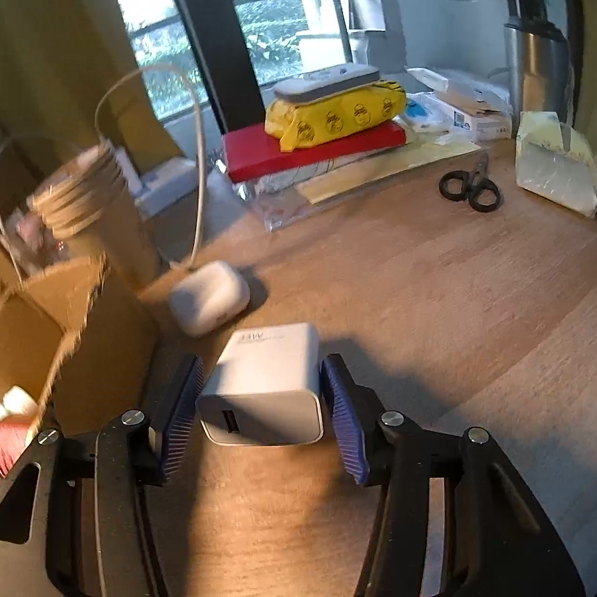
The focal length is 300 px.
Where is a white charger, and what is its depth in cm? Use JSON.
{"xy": [262, 392], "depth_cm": 9.6}
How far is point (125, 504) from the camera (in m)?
0.045
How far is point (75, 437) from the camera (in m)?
0.070
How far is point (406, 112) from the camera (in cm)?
27.2
